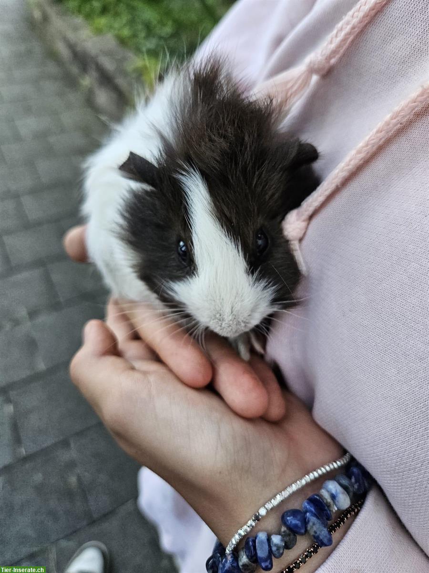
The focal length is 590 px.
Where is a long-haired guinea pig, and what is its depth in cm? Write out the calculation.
Position in the image: (200, 204)
Endpoints: (191, 64), (207, 327)
Apparent span = sqrt((207 - 191)**2 + (327 - 64)**2) = 263 px
Actual span ~ 10.5 cm
Distance = focal length * actual span / apparent span = 590 * 10.5 / 263 = 23.6 cm
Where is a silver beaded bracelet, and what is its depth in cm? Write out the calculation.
Position in the image: (283, 498)
Endpoints: (226, 549), (347, 452)
Apparent span = sqrt((347 - 226)**2 + (549 - 452)**2) = 155 px
Actual span ~ 5.3 cm
Distance = focal length * actual span / apparent span = 590 * 5.3 / 155 = 20.2 cm
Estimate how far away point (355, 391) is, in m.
0.190
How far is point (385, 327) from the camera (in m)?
0.183
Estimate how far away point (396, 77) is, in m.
0.190
